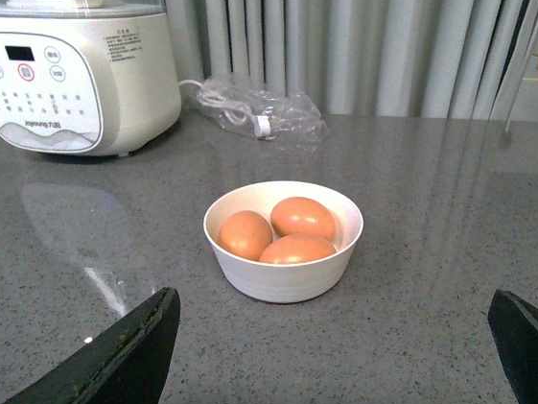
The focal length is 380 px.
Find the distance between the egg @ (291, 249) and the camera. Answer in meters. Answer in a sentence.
The depth of the egg @ (291, 249) is 0.259 m.
